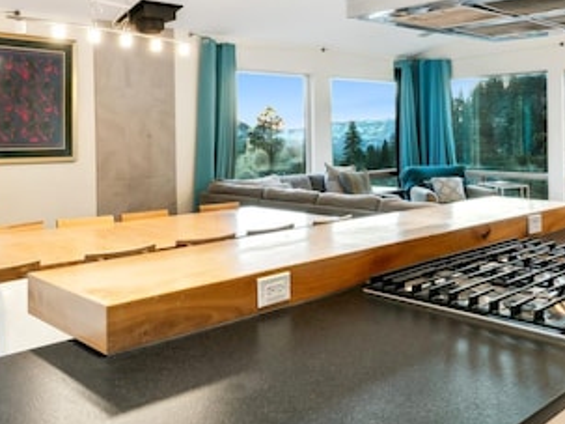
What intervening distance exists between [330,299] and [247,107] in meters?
5.54

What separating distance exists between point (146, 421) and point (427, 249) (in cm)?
125

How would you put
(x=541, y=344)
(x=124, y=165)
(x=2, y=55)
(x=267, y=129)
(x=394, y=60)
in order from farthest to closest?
(x=394, y=60) → (x=267, y=129) → (x=124, y=165) → (x=2, y=55) → (x=541, y=344)

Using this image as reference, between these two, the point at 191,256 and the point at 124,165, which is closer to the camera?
the point at 191,256

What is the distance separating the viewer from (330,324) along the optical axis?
1366 millimetres

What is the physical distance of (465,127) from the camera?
28.6ft

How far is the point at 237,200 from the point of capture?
18.3 feet

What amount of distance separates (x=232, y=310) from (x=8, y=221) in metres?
3.97

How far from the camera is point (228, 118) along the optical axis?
6098 millimetres

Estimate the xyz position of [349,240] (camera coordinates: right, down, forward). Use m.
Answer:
(0.20, 0.08, 1.83)

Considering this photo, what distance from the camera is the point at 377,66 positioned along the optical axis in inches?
330

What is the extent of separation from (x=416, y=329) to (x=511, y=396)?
319 mm

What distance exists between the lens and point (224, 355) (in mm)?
1153

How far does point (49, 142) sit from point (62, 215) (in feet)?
2.24

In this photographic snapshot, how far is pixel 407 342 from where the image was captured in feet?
4.16

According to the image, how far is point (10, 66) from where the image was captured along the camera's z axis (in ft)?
14.7

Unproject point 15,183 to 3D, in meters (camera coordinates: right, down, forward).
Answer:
(-2.31, -0.24, 4.61)

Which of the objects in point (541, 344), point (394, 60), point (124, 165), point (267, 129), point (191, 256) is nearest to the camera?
point (541, 344)

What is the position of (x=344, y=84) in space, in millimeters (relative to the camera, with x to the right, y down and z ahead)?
(822, -1781, 7967)

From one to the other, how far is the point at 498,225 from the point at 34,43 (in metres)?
4.07

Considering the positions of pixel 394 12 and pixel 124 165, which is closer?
pixel 394 12

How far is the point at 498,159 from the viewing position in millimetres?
8334

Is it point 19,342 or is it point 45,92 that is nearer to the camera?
point 19,342
